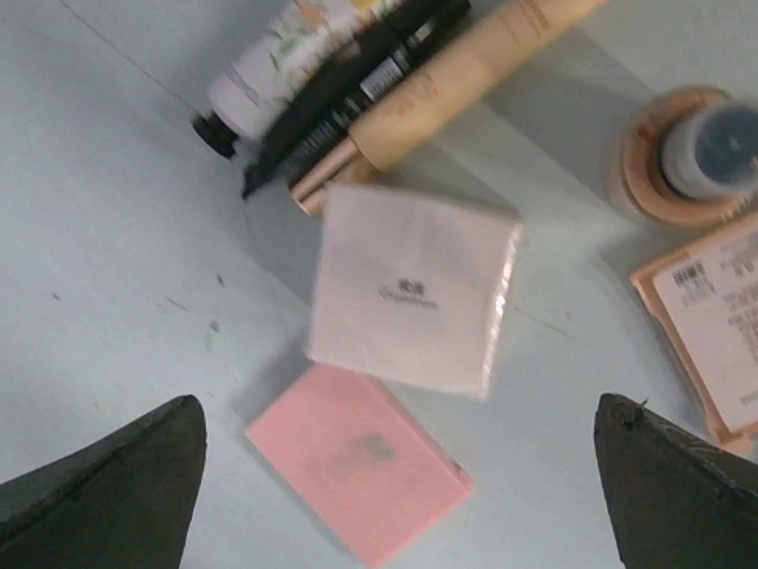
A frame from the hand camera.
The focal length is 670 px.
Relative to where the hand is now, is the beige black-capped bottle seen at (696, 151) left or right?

Going by the photo, right.

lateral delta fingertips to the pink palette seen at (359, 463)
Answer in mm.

I'd say 16mm left.

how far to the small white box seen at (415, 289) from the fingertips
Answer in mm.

Around 55mm, I'd say.

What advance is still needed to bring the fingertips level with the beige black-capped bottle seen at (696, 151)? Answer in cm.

About 3.1cm.

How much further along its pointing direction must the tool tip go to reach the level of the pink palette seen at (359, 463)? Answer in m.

Something like 0.039m.

